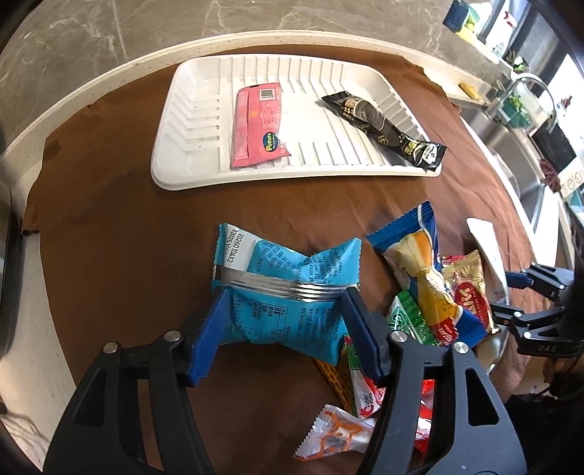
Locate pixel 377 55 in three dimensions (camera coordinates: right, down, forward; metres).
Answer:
(0.168, -0.327, 0.290)

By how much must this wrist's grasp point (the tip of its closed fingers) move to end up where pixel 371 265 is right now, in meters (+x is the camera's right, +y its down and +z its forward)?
(0.068, -0.011, 0.036)

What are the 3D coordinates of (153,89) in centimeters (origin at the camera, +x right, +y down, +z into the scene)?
(-15.6, -17.2, 19.3)

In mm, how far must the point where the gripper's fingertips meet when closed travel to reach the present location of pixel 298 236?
51

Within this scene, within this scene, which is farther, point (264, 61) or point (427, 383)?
point (264, 61)

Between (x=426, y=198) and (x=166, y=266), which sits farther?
(x=426, y=198)

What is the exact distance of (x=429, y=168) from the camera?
18.1 cm

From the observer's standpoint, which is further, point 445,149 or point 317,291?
point 445,149

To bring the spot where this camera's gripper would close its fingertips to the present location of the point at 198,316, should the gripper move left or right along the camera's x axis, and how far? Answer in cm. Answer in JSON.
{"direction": "left", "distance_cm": 3.5}

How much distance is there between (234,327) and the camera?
109 millimetres

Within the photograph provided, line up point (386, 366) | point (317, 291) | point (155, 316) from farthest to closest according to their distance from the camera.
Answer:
1. point (155, 316)
2. point (317, 291)
3. point (386, 366)

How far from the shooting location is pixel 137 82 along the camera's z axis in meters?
0.186

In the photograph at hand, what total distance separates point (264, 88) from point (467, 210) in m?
0.278

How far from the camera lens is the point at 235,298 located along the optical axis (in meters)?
0.108

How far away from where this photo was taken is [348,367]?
0.417 feet

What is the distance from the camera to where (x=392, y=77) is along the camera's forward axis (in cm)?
30.7

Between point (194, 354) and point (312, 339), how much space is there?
0.209ft

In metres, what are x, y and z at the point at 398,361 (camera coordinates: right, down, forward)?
(0.038, 0.043, 0.060)

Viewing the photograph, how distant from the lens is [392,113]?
0.240 meters

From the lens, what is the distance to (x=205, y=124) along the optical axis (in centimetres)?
19.7

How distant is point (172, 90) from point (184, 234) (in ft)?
0.497

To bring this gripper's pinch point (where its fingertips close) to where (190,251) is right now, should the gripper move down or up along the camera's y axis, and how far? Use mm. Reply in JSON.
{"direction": "up", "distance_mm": 23}

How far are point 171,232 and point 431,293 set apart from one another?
0.196 meters

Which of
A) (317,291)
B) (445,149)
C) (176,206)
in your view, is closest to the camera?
(317,291)

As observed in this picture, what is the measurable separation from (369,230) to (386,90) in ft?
0.706

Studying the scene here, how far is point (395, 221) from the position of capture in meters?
0.162

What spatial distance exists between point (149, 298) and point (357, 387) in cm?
15.1
